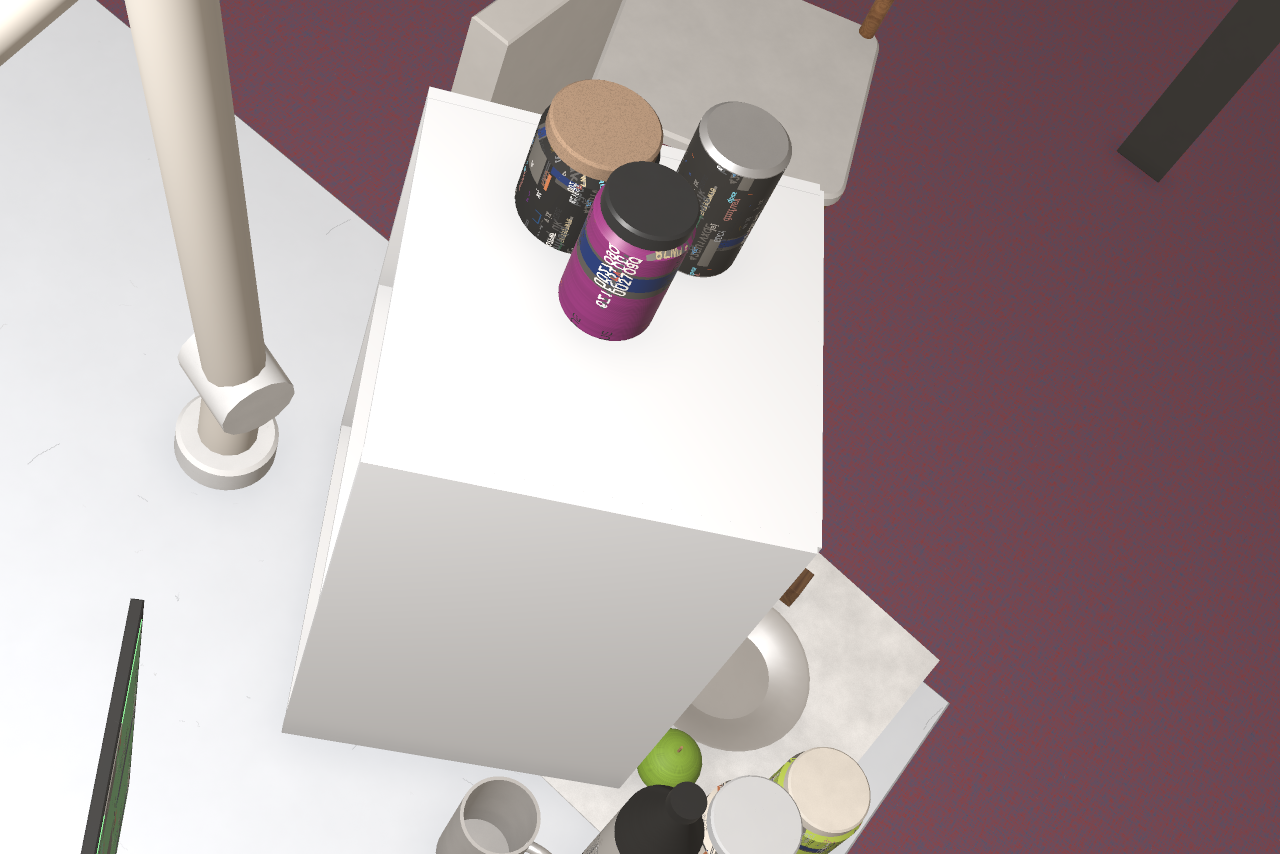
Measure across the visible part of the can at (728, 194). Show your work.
Physical span: about 6.4 cm
Edges: (679, 166), (760, 212)
Span in pixels = sqrt((760 - 679)^2 + (212 - 166)^2) = 93 px
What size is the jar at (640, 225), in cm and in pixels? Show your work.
Physical span: about 12.9 cm
Edges: (587, 333), (669, 168)
Span in pixels = sqrt((669 - 587)^2 + (333 - 168)^2) = 184 px
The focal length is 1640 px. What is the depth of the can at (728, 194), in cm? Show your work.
Distance = focal length * physical span / span in pixels = 1640 * 6.4 / 93 = 112.9 cm
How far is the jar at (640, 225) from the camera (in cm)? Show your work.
Distance = focal length * physical span / span in pixels = 1640 * 12.9 / 184 = 115.0 cm
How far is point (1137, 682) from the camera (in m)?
2.863
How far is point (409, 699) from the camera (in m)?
1.346
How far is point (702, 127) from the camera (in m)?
1.094
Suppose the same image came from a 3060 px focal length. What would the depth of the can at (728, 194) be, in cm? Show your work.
Distance = focal length * physical span / span in pixels = 3060 * 6.4 / 93 = 210.6 cm
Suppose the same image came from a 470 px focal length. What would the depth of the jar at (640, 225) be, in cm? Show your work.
Distance = focal length * physical span / span in pixels = 470 * 12.9 / 184 = 33.0 cm
